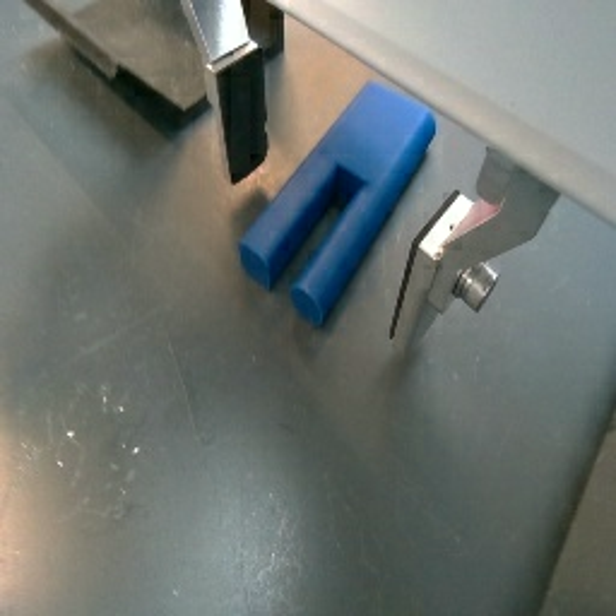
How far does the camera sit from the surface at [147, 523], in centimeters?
11.5 centimeters

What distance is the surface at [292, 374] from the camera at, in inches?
5.4 inches

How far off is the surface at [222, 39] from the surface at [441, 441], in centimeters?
13.4 centimeters

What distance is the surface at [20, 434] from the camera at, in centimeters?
12.8 centimeters

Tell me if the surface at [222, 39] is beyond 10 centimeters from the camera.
yes

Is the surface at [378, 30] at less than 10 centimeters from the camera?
yes

